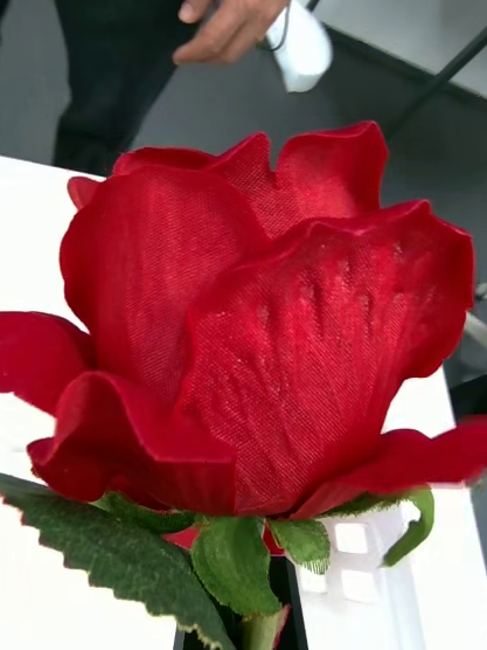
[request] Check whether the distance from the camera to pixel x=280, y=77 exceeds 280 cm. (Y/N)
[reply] N.
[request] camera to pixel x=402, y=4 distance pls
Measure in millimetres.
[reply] 1808
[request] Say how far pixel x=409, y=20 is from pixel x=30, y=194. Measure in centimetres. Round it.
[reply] 209
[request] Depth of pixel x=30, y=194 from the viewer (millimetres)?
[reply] 311
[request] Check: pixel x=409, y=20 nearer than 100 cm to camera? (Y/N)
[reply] N.
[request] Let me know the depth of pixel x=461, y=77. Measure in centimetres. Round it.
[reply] 217
